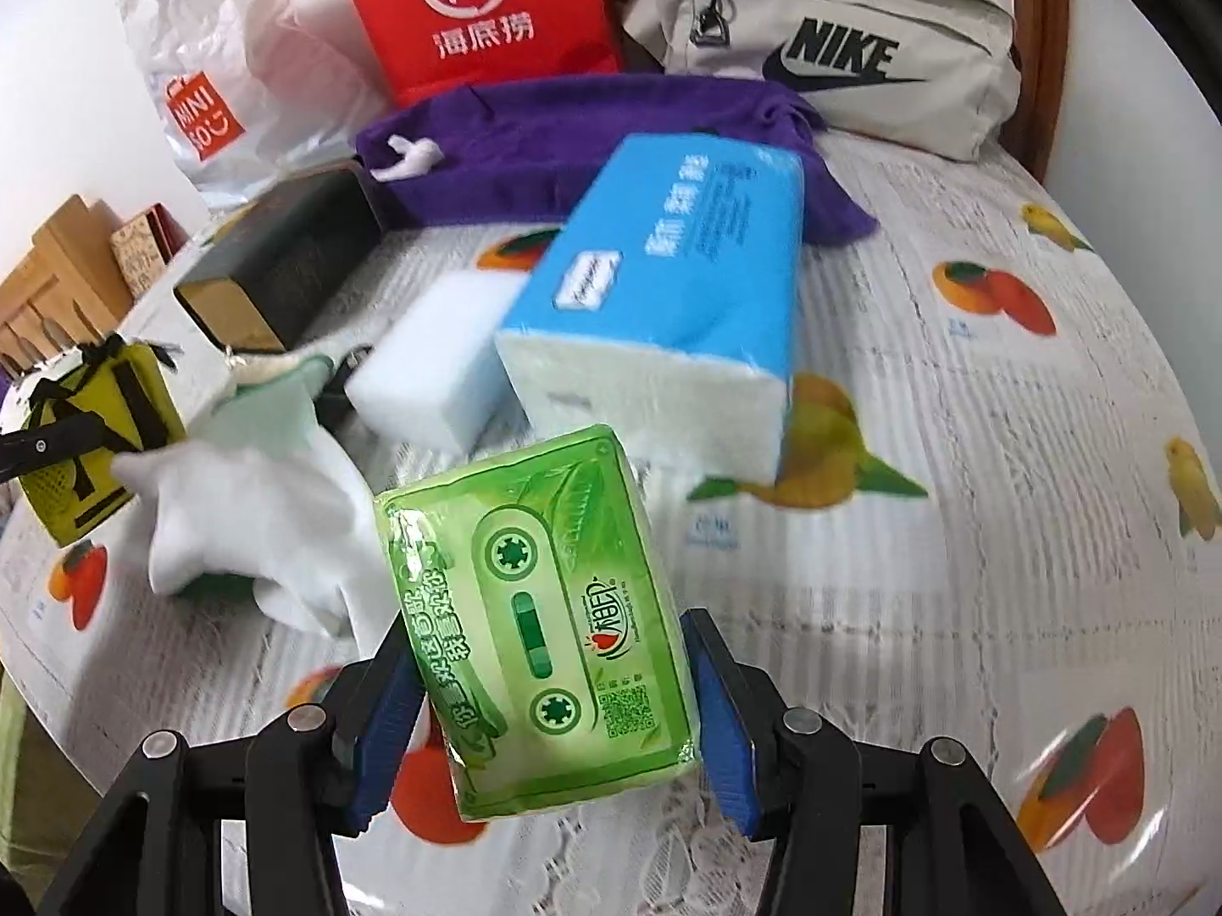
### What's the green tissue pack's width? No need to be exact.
The green tissue pack is approximately 5 cm in width.

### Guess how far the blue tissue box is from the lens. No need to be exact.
Along the camera's viewing axis, the blue tissue box is 14 cm out.

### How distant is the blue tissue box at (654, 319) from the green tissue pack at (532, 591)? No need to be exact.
The distance separating the green tissue pack at (532, 591) and the blue tissue box at (654, 319) is roughly 8 cm.

